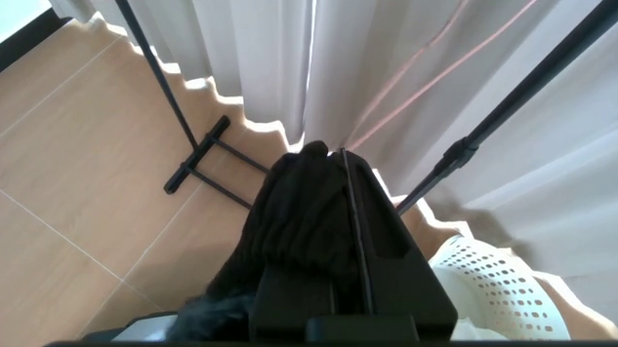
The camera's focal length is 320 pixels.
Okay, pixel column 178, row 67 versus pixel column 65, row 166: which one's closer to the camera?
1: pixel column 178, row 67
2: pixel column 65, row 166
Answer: 2
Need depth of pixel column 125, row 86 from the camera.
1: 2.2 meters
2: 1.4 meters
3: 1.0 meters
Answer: 2
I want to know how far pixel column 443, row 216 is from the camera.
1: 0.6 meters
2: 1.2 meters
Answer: 2
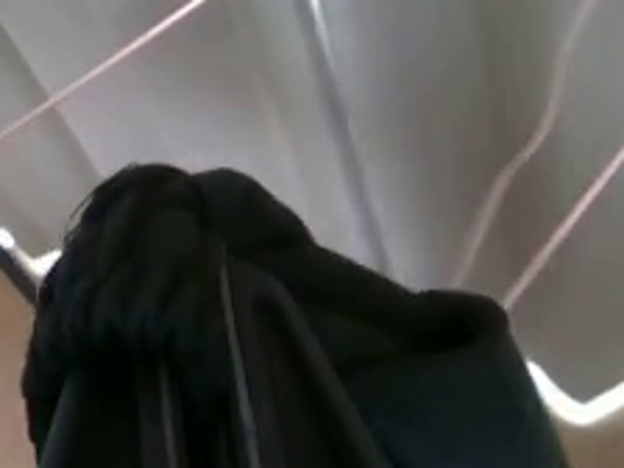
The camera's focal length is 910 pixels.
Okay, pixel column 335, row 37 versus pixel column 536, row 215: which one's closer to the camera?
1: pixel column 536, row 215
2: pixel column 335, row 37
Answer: 2
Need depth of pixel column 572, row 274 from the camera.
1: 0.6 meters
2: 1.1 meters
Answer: 2
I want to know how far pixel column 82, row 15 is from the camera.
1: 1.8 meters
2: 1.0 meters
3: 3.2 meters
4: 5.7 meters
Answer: 2
